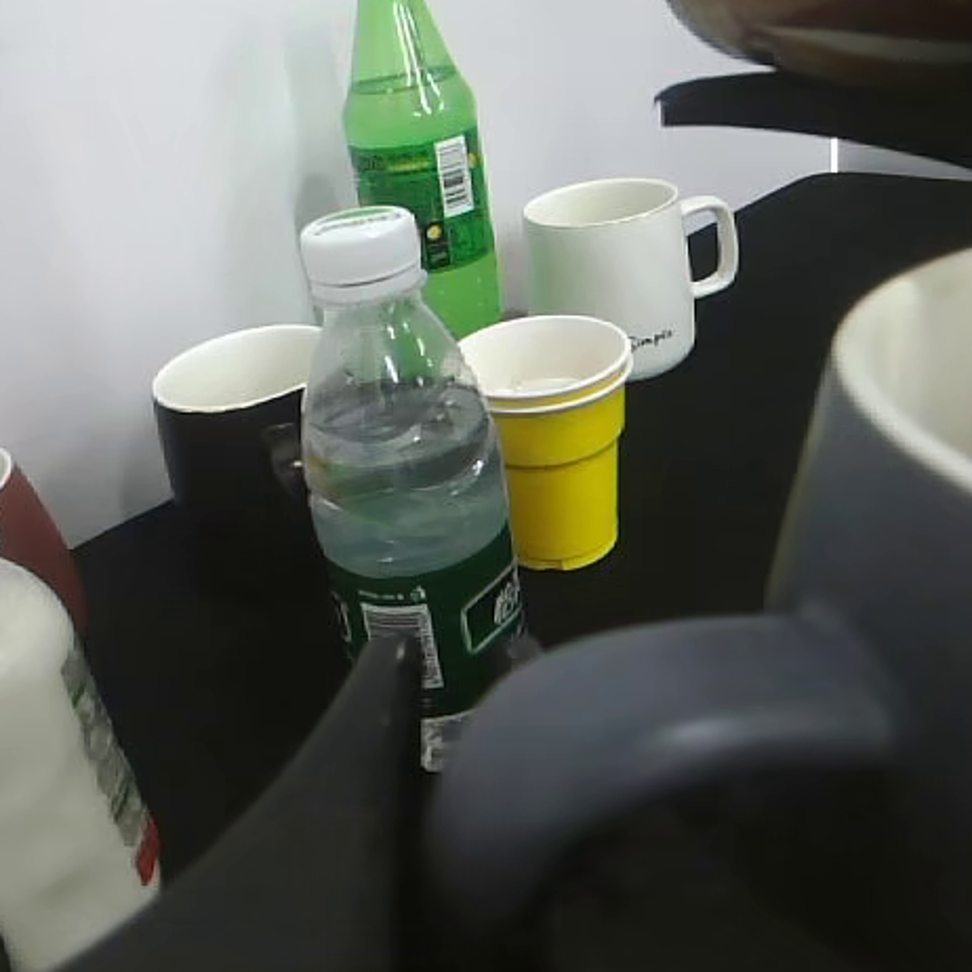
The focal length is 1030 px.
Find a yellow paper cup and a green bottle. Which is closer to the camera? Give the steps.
Yellow paper cup: pixel (556, 434), depth ≈ 38.0 cm
Green bottle: pixel (419, 137), depth ≈ 45.6 cm
Compare the depths: 38.0 < 45.6
Answer: yellow paper cup
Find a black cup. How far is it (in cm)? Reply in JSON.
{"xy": [232, 409], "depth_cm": 39.3}
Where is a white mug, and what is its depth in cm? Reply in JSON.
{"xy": [613, 264], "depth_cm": 53.2}
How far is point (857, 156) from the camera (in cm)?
82.1
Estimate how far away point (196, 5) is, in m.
0.467
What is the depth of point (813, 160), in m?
0.826
